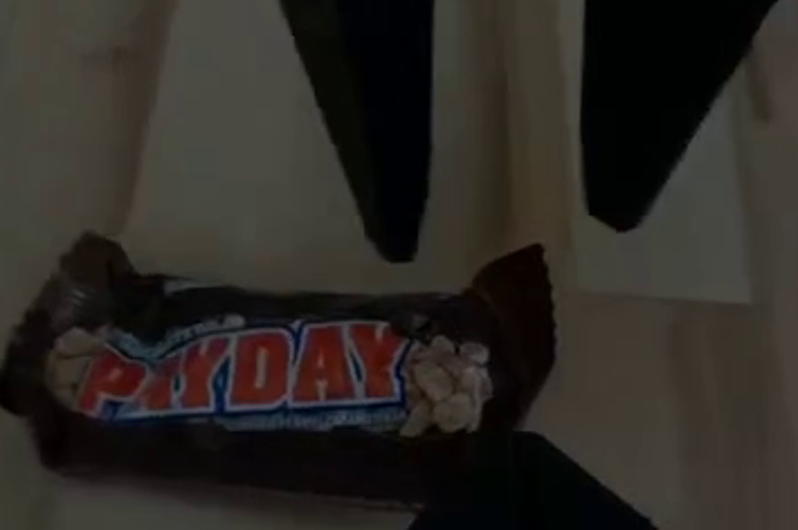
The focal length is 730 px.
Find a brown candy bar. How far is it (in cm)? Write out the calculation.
Pixel: (304, 391)
Opposite edges: (3, 363), (545, 377)
Span in the image = √((545 - 3)² + (377 - 363)²) = 542 px
Physical span ≈ 8.9 cm
Depth = focal length · physical span / span in the image = 730 · 8.9 / 542 = 12.0 cm
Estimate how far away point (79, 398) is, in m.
0.116
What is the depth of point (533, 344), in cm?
11.5
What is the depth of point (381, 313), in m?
0.115
